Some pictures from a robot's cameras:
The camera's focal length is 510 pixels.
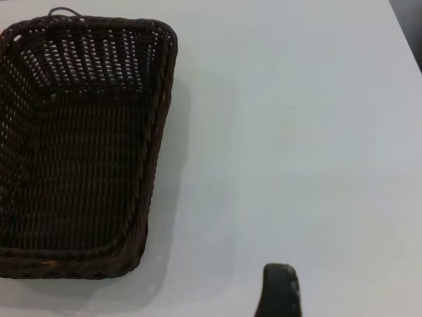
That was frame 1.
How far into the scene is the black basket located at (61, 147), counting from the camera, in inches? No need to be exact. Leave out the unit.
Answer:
22
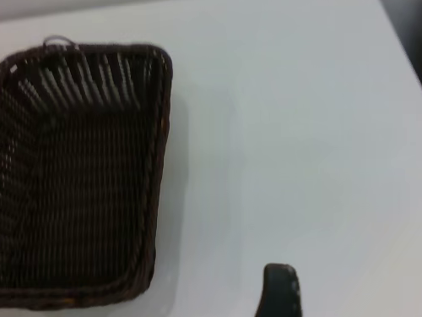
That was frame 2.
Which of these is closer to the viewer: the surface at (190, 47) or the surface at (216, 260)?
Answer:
surface at (216, 260)
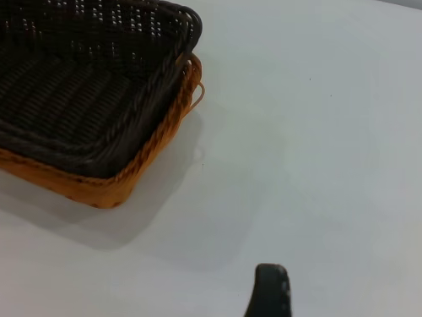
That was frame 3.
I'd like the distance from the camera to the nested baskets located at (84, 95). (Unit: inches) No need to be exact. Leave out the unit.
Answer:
23
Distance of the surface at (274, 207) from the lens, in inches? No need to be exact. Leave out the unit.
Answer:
20
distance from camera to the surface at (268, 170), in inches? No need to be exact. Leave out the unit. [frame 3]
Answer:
21
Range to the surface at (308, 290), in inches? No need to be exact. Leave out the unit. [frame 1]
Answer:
18
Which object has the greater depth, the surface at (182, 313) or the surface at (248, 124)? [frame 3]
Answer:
surface at (248, 124)
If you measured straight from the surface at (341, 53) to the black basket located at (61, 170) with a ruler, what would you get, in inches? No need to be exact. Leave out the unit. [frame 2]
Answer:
14
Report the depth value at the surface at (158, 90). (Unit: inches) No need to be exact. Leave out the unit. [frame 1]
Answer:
20
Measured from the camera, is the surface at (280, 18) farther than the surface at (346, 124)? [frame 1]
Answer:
yep
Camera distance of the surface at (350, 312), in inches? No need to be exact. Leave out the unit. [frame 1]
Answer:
18
